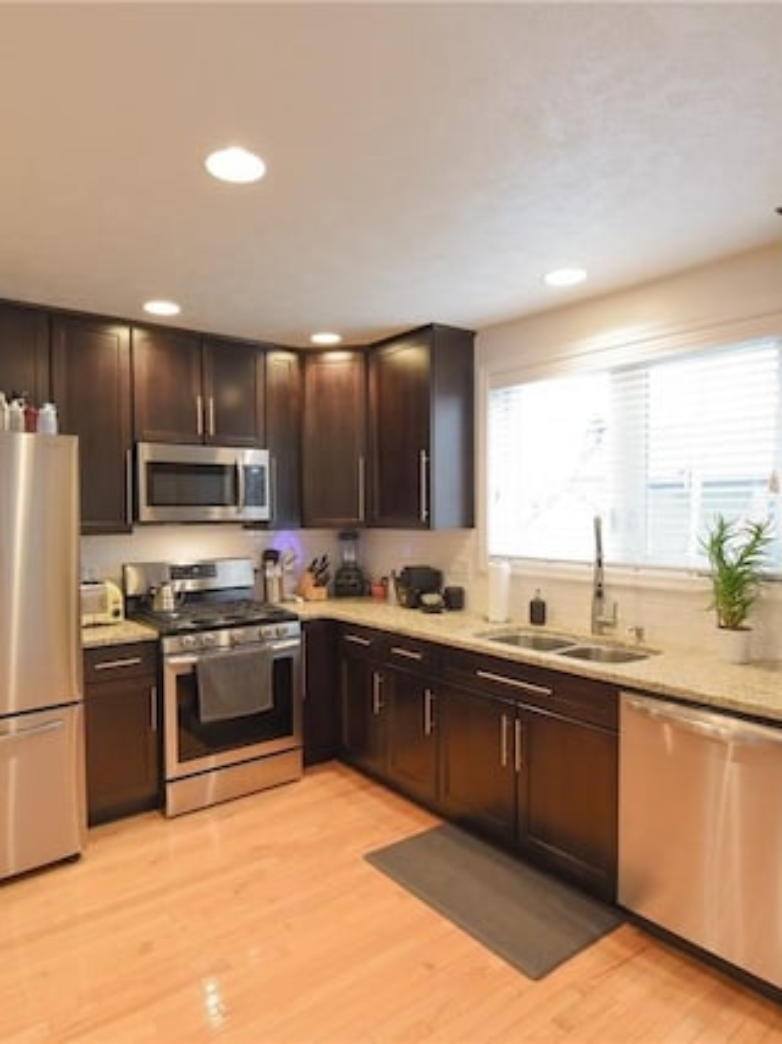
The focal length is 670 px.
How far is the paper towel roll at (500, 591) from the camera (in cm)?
350.2
